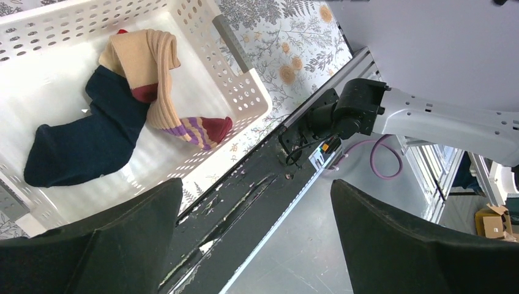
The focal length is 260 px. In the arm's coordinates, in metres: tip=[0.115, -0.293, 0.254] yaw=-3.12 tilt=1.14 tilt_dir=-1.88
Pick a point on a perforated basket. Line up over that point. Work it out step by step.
Perforated basket: at (54, 35)
Spot straight below the gripper: (151, 188)
Offset right in the image ≈ -0.118 m
Offset up in the image ≈ 0.157 m
Image right, in the arm's axes = (cos(yaw), sin(yaw)) = (cos(-3.12), sin(-3.12)) = (-1.000, -0.022)
Image up, in the arm's axes = (-sin(yaw), cos(yaw)) = (0.022, -1.000)
Move = offset right × image right + offset up × image up = -0.118 × (-1.000, -0.022) + 0.157 × (0.022, -1.000) = (0.121, -0.154) m
New position = tip + move = (0.115, -0.293) + (0.121, -0.154) = (0.236, -0.447) m
Distance to move = √(0.121² + (-0.154)²) = 0.196 m
Lined up to begin with (within 0.02 m)? 0.196 ≥ 0.02, so no
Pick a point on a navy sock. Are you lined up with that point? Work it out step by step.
Navy sock: at (81, 149)
Spot straight below the gripper: (151, 188)
Offset right in the image ≈ -0.082 m
Offset up in the image ≈ 0.038 m
Image right, in the arm's axes = (cos(yaw), sin(yaw)) = (cos(-3.12), sin(-3.12)) = (-1.000, -0.022)
Image up, in the arm's axes = (-sin(yaw), cos(yaw)) = (0.022, -1.000)
Move = offset right × image right + offset up × image up = -0.082 × (-1.000, -0.022) + 0.038 × (0.022, -1.000) = (0.083, -0.036) m
New position = tip + move = (0.115, -0.293) + (0.083, -0.036) = (0.198, -0.329) m
Distance to move = √(0.083² + (-0.036)²) = 0.090 m
Lined up (within 0.02 m)? 0.090 ≥ 0.02, so no
